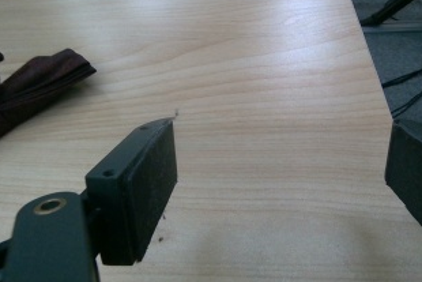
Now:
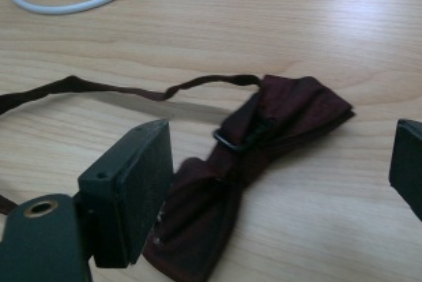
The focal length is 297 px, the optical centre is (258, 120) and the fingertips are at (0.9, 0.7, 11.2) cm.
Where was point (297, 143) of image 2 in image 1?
[33, 98]
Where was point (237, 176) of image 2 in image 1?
out of view
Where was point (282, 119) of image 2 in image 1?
[25, 81]
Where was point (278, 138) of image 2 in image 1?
[14, 94]
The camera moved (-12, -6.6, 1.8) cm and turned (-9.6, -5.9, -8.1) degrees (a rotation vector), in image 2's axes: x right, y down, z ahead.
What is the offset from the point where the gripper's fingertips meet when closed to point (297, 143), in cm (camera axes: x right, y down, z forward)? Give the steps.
In image 1: (33, 98)
Lens distortion: small
With the camera's turn undone = (33, 98) rotated by (9.6, 5.9, 8.1) degrees = (80, 22)
Disparity in x = 80 - 297 = -217 px
Pixels from centre = 80 - 258 = -178 px
Depth = (focal length * move right - pixels from centre * move ahead) / disparity = (297 * (-12) - (-178) * 1.8) / (-217) = (-3564 - (-320.4)) / (-217) = -3243.6 / (-217) = 14.9 cm
Right of the camera = (x - centre x) * depth / focal length = (297 - 258) * 14.9 / 297 = 2.0 cm
Down from the camera = (y - centre y) * depth / focal length = (143 - 120) * 14.9 / 297 = 1.2 cm
Offset = (right, down, depth) - fingertips = (2.0, 1.2, 14.9) - (0.9, 0.7, 11.2) = (1.1, 0.5, 3.7) cm
Between the fingers? no
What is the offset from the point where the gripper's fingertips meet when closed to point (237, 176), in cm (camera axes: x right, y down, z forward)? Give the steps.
In image 1: out of view, so can't triangulate
Depth by eye ~ 14.2 cm
Right of the camera = (x - centre x) * depth / focal length = (237 - 258) * 14.2 / 297 = -1.0 cm
Down from the camera = (y - centre y) * depth / focal length = (176 - 120) * 14.2 / 297 = 2.7 cm
Offset = (right, down, depth) - fingertips = (-1.0, 2.7, 14.2) - (0.9, 0.7, 11.2) = (-1.9, 2.0, 3.0) cm
Between the fingers? no
